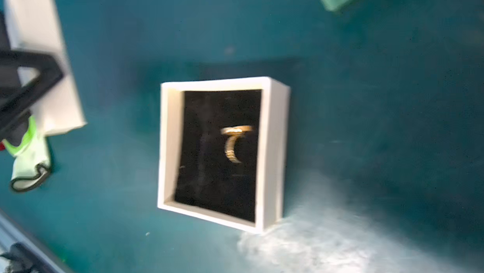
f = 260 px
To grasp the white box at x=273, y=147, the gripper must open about 9.0 cm.
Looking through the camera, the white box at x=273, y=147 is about 16.2 cm away.
